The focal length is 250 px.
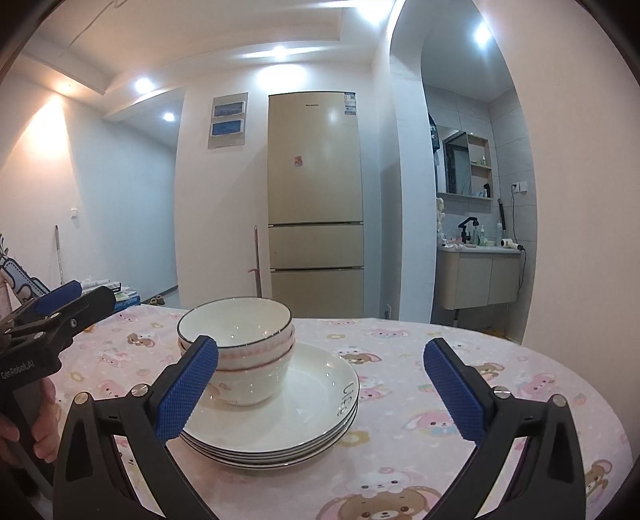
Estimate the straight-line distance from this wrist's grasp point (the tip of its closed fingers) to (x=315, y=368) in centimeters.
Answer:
19.2

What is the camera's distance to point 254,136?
168.9 centimetres

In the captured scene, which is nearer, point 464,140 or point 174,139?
point 464,140

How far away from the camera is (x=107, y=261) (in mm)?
2061

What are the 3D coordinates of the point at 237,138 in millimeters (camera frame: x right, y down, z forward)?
(-646, -1020, 1688)

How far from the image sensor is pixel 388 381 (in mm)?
302

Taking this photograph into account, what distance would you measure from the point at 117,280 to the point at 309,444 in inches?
126.13

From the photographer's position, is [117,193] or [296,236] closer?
[296,236]

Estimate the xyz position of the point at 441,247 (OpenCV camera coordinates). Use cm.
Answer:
(80.6, -13.2, 147.4)

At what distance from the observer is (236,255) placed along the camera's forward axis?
1.812 metres

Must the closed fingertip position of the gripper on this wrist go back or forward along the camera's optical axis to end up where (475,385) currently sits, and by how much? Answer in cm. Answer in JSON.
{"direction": "back", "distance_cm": 6.5}

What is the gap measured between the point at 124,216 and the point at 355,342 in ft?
10.675

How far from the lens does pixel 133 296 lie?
1.899 ft

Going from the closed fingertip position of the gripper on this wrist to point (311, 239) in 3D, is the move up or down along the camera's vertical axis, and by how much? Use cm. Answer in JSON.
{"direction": "up", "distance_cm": 18.5}

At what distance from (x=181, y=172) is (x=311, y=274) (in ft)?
4.709

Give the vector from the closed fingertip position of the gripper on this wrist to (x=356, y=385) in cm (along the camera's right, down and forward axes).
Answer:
(3.6, 7.9, 9.0)

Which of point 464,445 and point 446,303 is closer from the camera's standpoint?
point 464,445

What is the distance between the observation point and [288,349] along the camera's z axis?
0.212 m

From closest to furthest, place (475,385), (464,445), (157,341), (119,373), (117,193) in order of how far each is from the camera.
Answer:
(475,385), (464,445), (119,373), (157,341), (117,193)

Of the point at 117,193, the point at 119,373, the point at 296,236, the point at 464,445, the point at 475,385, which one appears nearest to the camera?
the point at 475,385

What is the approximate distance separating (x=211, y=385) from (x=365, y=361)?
24.6cm

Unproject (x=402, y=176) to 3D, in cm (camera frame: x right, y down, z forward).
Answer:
(50.3, -54.5, 134.7)

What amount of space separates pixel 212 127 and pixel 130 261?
6.784 feet

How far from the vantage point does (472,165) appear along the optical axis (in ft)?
5.634

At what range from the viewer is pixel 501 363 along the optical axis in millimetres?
294

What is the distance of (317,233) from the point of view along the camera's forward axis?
1315 millimetres

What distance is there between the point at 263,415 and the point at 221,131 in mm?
2063
